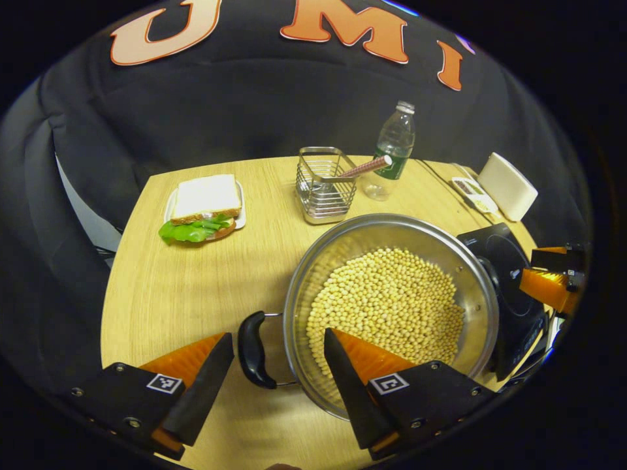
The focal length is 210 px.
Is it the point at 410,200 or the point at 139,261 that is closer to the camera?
the point at 139,261

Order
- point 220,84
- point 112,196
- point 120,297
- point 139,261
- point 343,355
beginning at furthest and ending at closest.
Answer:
1. point 112,196
2. point 220,84
3. point 139,261
4. point 120,297
5. point 343,355

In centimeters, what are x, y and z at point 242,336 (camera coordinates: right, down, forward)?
(-5.4, 9.5, 14.4)

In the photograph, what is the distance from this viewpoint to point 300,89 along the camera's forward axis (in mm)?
384

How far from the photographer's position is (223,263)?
0.872ft

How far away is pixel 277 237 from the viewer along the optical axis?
0.309 metres

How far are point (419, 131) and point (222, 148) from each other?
63.2 cm

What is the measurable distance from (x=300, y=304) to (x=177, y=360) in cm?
13.6

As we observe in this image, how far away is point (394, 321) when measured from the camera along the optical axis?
0.226 meters

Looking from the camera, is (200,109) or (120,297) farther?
(200,109)

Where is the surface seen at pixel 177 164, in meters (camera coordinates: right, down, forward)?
(-0.380, -0.237, 0.476)

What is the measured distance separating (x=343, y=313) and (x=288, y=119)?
1.636ft

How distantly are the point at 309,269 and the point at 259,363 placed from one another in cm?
11.1

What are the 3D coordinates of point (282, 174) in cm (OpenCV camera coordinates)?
(-6.3, -14.7, 42.7)

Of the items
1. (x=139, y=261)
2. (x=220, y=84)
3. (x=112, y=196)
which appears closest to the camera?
(x=139, y=261)

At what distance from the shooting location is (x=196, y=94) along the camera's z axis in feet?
1.048

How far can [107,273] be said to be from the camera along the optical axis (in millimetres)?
536

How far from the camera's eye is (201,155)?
1.561 feet

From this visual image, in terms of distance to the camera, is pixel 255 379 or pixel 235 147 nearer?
pixel 255 379

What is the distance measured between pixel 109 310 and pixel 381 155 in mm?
529

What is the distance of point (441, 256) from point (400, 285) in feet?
0.263

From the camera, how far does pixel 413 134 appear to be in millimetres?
293

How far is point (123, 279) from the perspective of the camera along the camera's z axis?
21.2 cm
